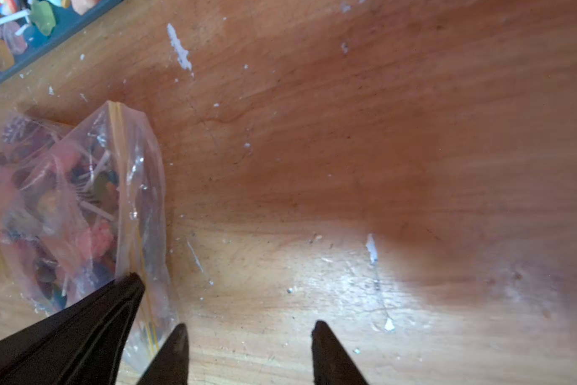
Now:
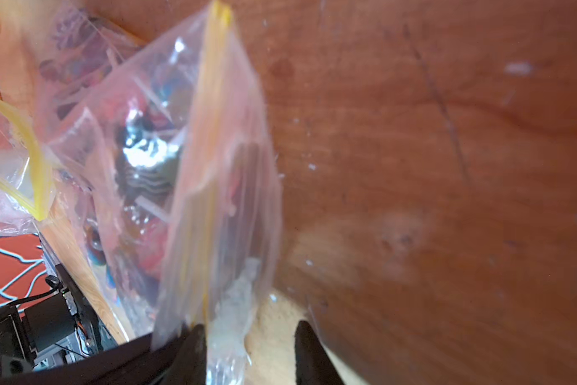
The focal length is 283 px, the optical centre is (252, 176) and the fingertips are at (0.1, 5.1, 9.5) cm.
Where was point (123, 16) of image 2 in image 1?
[56, 115]
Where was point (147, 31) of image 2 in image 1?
[75, 120]
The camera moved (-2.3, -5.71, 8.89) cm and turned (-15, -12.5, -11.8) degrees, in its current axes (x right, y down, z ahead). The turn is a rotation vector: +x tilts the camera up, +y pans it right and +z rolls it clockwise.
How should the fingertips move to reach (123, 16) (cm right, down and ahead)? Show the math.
Match in image 1: (56, 115)
Lens distortion: small
Without the rotation = (56, 115) rotated by (15, 12.5, 11.8) degrees = (144, 10)
Shift in x = 144 − 123 = 21 px
Pixels from centre = 144 − 252 = -108 px
Depth = (focal length × move right − pixels from centre × move ahead) ÷ shift = (283 × (-2.3) − (-108) × 8.89) ÷ 21 = (-650.9 − (-960.12)) ÷ 21 = 309.22 ÷ 21 = 14.7 cm
Right of the camera ≈ -6.7 cm
Down from the camera ≈ -7.7 cm
Offset = (right, down, depth) − fingertips = (-6.7, -7.7, 14.7) − (0.1, 5.1, 9.5) = (-6.8, -12.8, 5.2) cm
Between the fingers? no
